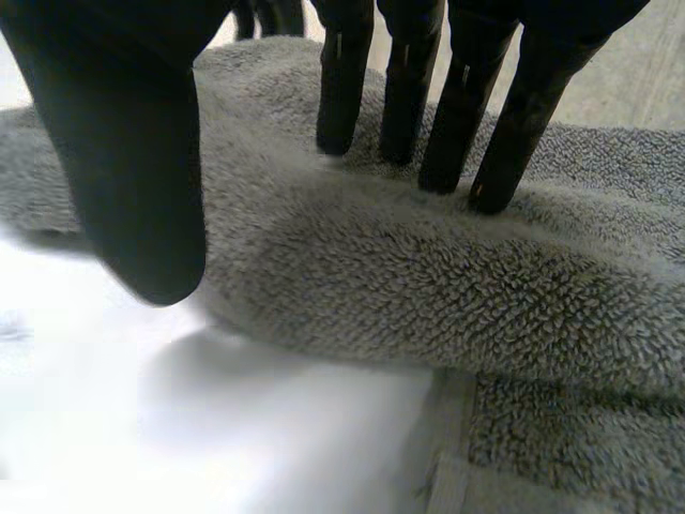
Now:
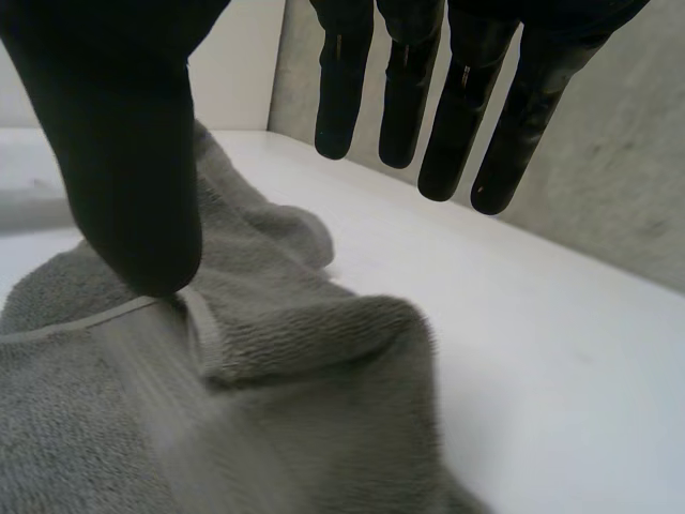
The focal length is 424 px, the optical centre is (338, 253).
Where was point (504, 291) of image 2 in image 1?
out of view
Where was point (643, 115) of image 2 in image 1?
out of view
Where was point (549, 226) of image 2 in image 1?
out of view
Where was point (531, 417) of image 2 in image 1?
out of view
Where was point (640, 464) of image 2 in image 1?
out of view
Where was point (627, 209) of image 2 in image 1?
out of view
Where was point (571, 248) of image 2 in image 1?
out of view
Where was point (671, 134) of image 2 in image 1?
out of view
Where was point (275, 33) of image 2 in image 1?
out of view
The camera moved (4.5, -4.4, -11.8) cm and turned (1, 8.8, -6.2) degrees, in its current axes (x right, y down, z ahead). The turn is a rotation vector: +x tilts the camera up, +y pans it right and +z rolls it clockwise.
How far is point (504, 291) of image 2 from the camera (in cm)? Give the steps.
Match in image 1: out of view, so can't triangulate
Estimated depth ≈ 48.5 cm
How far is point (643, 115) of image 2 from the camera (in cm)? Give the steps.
Match in image 1: out of view, so can't triangulate
Estimated depth ≈ 57.1 cm
